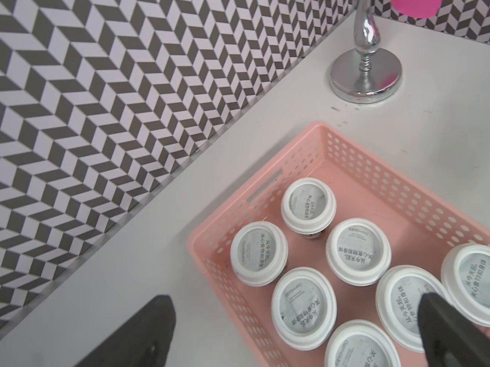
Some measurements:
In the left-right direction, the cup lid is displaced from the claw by 0.022 m right.
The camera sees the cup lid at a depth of 0.278 m.
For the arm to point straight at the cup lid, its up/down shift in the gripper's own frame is 0.172 m down.
